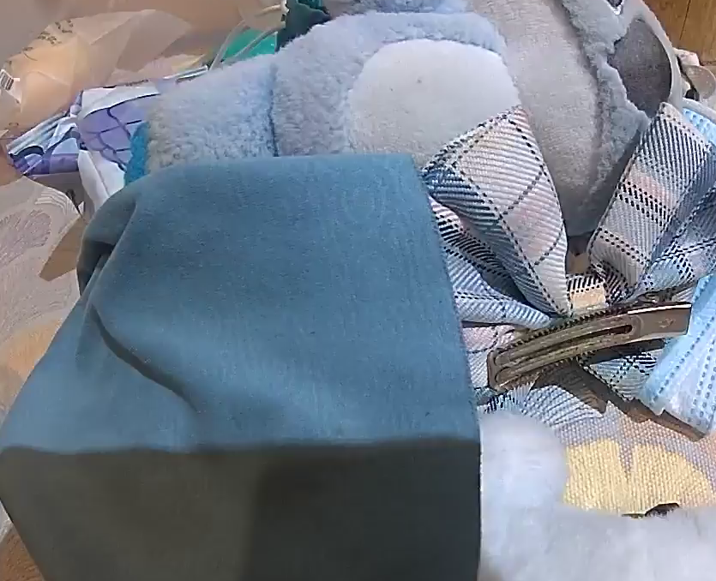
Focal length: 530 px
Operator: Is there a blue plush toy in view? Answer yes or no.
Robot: yes
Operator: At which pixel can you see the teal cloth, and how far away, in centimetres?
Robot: (268, 404), 7.5 centimeters
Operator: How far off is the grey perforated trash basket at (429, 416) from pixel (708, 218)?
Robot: not in view
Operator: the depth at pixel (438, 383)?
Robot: 7.2 centimeters
